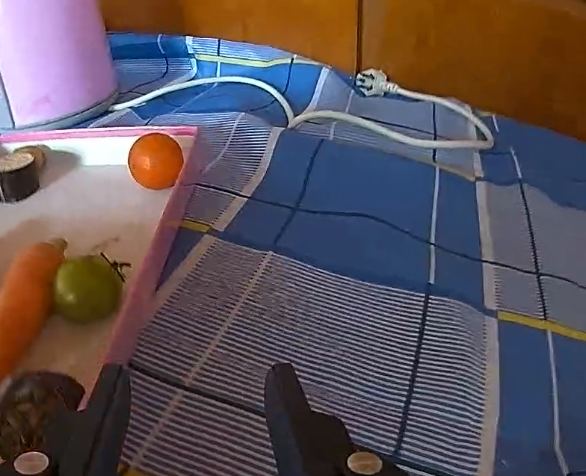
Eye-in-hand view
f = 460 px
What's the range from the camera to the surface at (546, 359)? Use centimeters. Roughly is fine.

Close to 22 cm.

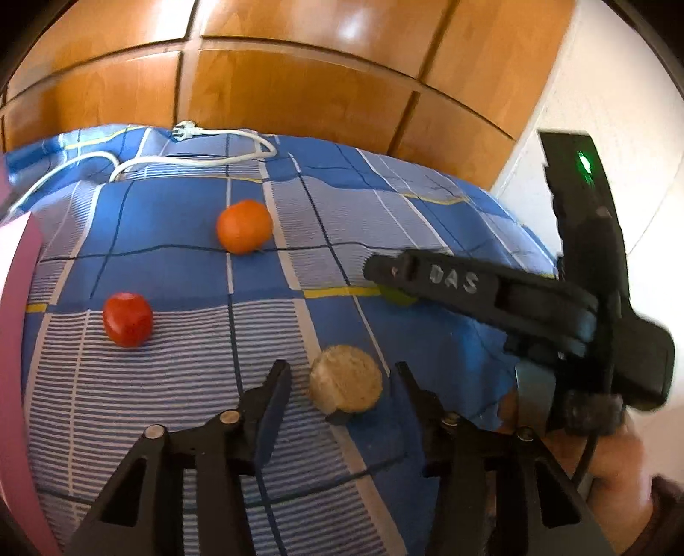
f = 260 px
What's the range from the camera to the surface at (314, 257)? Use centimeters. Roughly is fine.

Close to 19 cm.

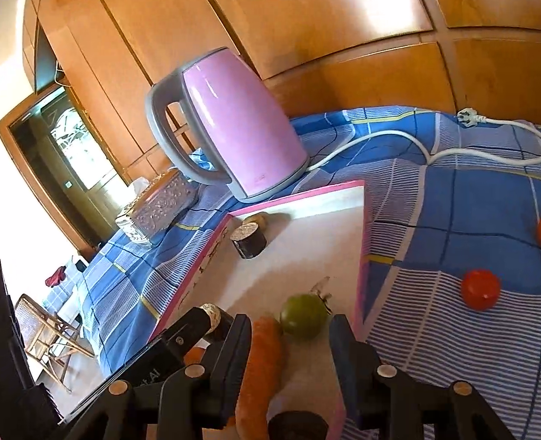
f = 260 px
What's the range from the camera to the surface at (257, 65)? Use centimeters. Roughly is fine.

Close to 50 cm.

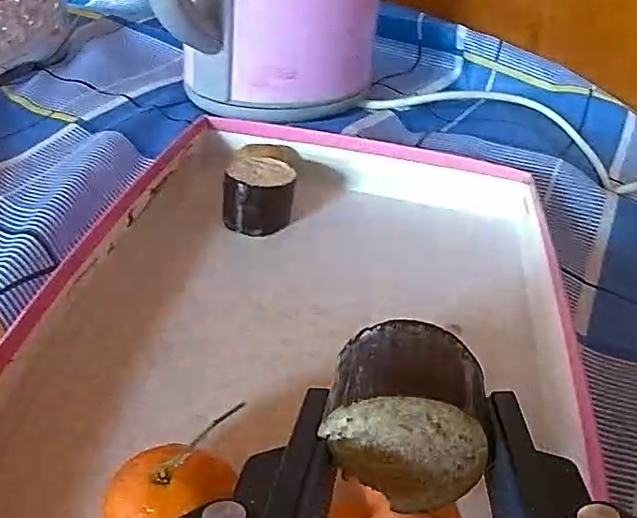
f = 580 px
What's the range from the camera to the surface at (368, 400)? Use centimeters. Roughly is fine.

Close to 10 cm.

